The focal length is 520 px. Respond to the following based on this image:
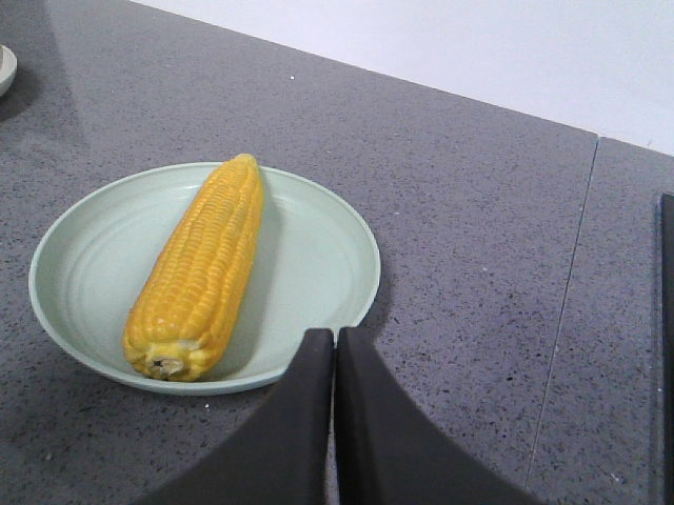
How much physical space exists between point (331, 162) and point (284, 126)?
7.1cm

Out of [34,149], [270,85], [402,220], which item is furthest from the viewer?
[270,85]

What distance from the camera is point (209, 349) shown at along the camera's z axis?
0.810ft

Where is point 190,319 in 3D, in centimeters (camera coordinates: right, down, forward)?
(-6.8, 3.7, 24.2)

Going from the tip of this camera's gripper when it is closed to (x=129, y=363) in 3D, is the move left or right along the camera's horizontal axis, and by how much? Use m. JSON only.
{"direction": "left", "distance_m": 0.099}

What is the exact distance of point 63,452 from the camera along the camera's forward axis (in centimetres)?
22.1

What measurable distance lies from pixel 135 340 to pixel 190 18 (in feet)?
1.79

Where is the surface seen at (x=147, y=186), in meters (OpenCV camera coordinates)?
(-0.128, -0.036, 0.354)

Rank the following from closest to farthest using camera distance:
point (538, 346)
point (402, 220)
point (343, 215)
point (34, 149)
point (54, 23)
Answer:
point (538, 346), point (343, 215), point (402, 220), point (34, 149), point (54, 23)

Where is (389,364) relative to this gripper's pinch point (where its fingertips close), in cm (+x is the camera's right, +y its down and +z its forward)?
(2.6, 3.5, 14.9)

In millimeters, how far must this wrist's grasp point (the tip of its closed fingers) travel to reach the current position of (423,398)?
151

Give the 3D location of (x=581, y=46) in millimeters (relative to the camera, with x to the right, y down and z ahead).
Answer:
(247, -196, 531)

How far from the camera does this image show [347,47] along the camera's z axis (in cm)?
63.5

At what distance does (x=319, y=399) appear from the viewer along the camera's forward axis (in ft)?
0.28

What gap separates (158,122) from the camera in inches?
17.79

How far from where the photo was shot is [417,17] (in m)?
0.59

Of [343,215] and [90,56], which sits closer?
[343,215]

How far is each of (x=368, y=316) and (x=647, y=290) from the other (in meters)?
0.19

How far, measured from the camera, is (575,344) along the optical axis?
0.970 ft

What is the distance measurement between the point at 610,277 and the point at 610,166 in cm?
16.0

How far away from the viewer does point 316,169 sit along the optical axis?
414mm

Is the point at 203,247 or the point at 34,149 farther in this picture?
the point at 34,149

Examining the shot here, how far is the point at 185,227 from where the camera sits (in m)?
0.29

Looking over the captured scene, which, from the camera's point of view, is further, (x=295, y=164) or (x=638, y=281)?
(x=295, y=164)

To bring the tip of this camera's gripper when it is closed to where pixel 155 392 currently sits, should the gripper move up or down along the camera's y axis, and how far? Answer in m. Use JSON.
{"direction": "down", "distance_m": 0.042}

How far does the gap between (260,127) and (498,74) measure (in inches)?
11.17
